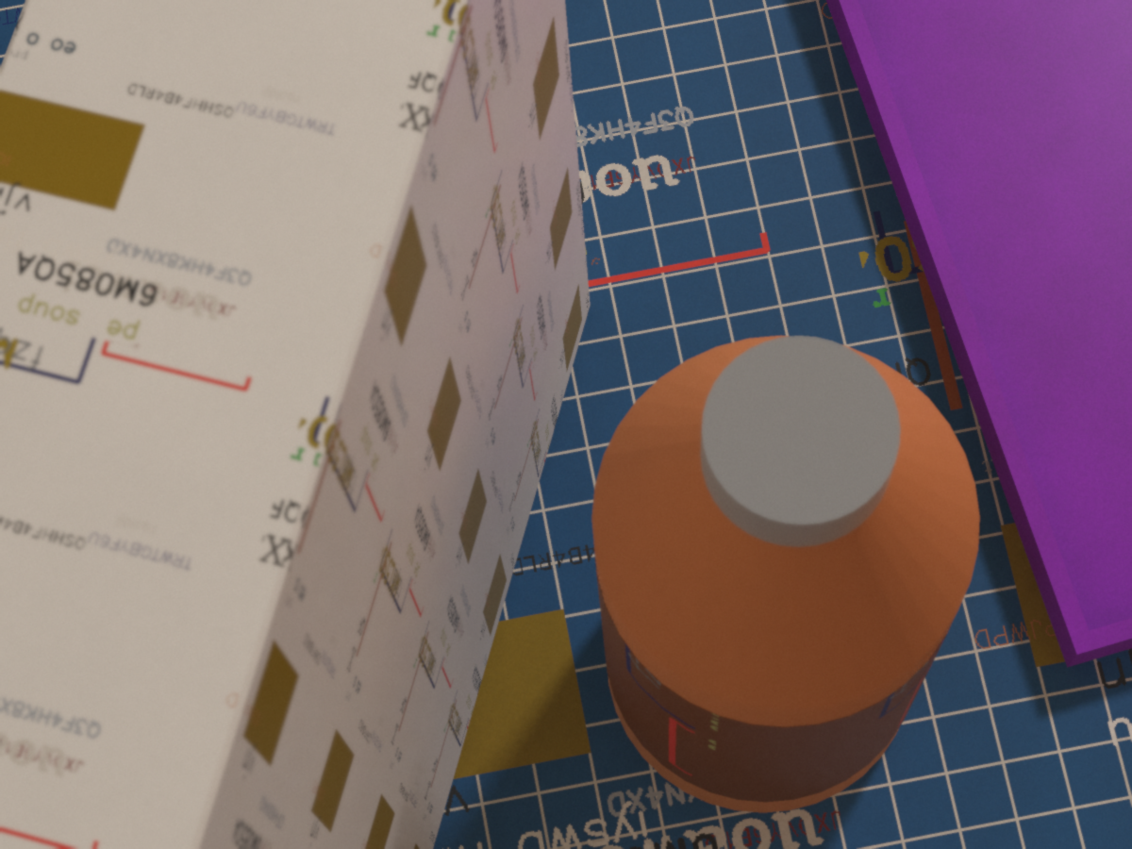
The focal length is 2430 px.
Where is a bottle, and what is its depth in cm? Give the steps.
Position in the image: (777, 566)
Opposite edges: (598, 590), (976, 555)
Size in pixels = √((976 − 598)² + (590 − 555)²) = 380 px
Physical size ≈ 6.4 cm
Depth = focal length × physical size ÷ size in pixels = 2430 × 6.4 ÷ 380 = 40.9 cm
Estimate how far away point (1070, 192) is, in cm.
55.1
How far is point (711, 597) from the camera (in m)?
0.393
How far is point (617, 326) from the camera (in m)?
0.548
